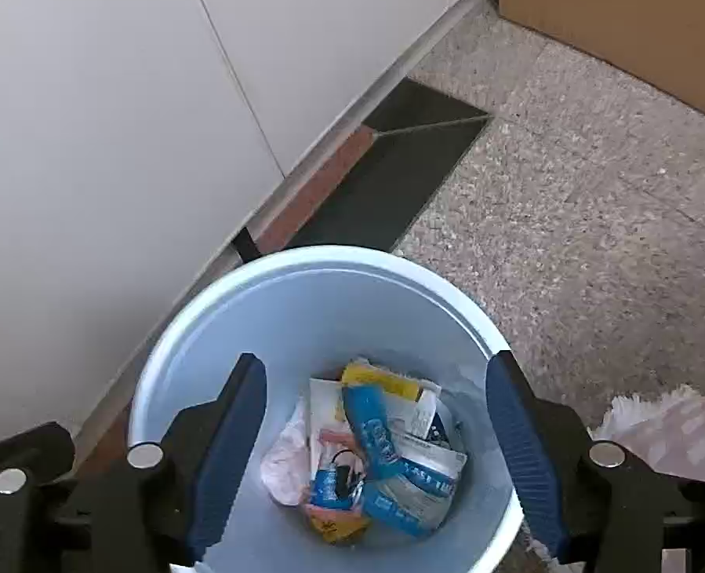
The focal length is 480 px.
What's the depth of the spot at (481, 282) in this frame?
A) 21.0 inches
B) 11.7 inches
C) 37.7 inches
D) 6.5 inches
A
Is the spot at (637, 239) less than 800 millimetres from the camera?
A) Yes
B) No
A
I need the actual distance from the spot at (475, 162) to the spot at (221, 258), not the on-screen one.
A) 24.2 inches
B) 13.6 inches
B
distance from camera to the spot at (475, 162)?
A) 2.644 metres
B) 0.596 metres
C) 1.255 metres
B
